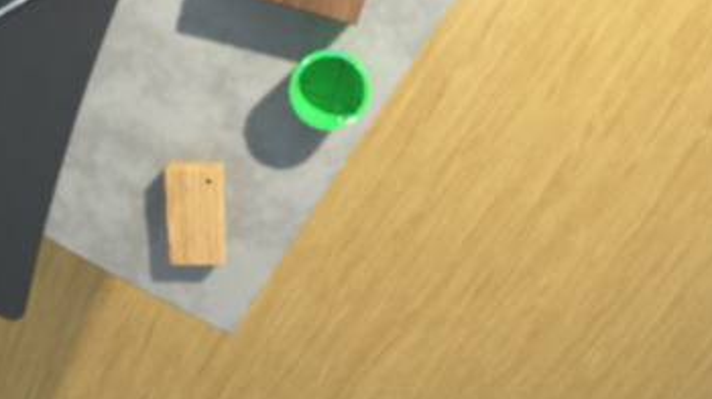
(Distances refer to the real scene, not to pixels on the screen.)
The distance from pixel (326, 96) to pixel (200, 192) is 10.6 cm.
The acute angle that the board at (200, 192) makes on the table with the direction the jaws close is 88°.
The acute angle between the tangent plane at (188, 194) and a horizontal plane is 0°.
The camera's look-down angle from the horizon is 69°.
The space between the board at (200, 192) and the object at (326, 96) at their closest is 6.5 cm.
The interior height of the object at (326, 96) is 2.8 cm.
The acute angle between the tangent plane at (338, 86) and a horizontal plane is 0°.
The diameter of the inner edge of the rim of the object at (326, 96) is 4.4 cm.
